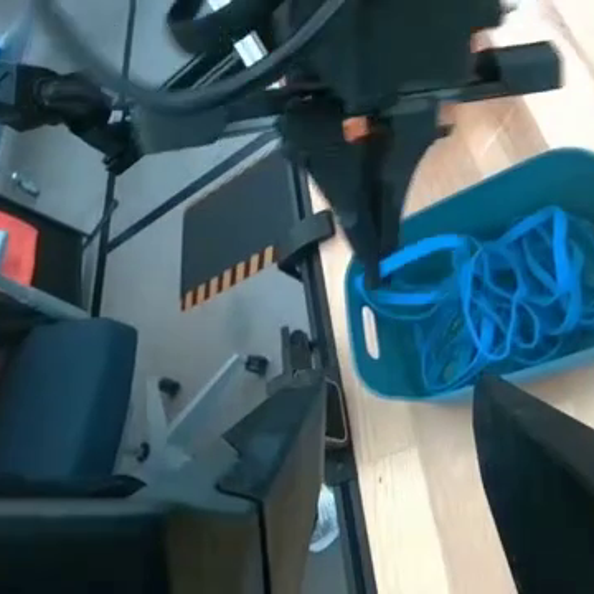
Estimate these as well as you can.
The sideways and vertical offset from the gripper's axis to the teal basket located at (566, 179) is 0.099 meters to the right and 0.018 meters up.
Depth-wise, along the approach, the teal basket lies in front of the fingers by 0.183 meters.
